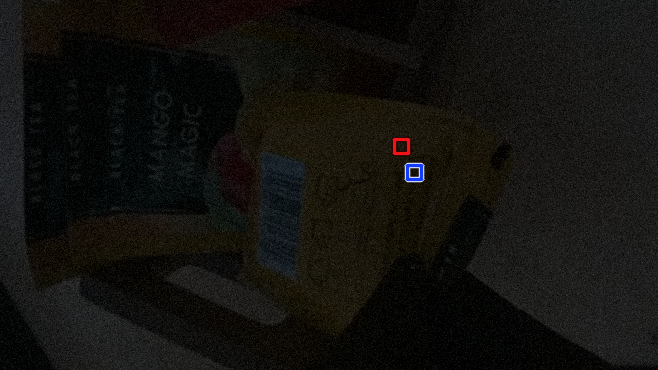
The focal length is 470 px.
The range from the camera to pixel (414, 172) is 9 centimetres.
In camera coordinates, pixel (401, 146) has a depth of 9 centimetres.
